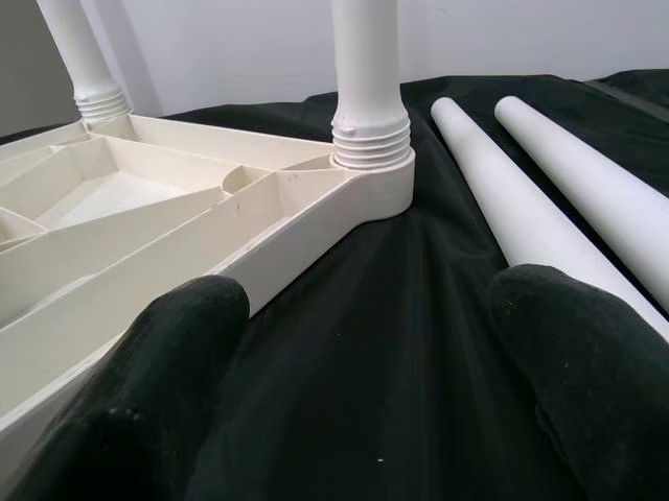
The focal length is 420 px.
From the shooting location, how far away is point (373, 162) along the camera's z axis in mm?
236

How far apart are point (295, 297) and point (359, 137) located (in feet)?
0.309

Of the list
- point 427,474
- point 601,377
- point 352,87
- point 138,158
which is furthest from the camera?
point 138,158

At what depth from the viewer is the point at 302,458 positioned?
5.16 inches

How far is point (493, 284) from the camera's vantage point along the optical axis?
0.338 ft

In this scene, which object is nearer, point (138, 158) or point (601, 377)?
point (601, 377)

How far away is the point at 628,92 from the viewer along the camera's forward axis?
0.399m

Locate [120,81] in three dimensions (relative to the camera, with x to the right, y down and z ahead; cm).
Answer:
(-25.5, -19.4, 50.6)

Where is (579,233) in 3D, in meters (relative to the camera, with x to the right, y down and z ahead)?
(0.106, -0.004, 0.181)

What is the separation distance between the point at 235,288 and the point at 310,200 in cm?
16.2

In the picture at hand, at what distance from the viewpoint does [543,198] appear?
8.14 inches

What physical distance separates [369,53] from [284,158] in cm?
9.7

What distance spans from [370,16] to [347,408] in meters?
0.176

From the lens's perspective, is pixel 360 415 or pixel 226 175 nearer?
pixel 360 415

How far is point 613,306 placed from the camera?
0.074m

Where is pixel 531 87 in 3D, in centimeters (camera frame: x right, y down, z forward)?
(19.8, -15.7, 42.2)

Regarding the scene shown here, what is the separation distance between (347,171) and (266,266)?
0.084 metres

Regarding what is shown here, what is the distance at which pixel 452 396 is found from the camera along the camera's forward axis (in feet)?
0.470

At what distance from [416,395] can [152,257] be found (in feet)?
0.416

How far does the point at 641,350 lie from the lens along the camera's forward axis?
0.206ft

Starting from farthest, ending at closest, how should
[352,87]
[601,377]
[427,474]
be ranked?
1. [352,87]
2. [427,474]
3. [601,377]

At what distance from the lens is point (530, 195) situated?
0.689 ft

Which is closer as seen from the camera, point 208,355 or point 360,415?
point 208,355
